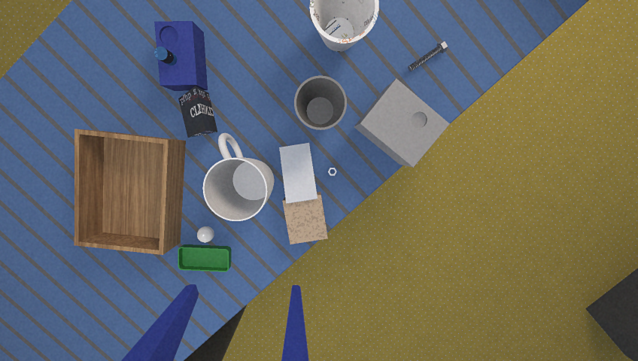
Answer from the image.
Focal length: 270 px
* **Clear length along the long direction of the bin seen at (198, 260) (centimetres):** 8.2 cm
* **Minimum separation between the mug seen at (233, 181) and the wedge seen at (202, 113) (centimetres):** 2.8 cm
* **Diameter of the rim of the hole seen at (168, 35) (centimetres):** 2.7 cm
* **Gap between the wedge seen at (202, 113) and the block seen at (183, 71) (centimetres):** 0.4 cm
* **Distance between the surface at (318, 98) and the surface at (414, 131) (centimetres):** 15.9 cm
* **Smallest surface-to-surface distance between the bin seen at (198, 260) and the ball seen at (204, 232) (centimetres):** 1.1 cm
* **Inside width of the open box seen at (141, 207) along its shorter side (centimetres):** 12.2 cm
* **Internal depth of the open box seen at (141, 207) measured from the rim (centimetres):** 4.6 cm
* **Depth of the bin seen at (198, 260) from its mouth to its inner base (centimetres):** 1.2 cm
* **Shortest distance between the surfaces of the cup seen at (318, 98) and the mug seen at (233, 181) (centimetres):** 8.3 cm
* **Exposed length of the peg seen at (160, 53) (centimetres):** 2.5 cm
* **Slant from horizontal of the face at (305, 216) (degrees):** 0 deg
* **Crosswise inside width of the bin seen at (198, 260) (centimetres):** 3.7 cm
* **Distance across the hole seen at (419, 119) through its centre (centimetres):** 2.2 cm
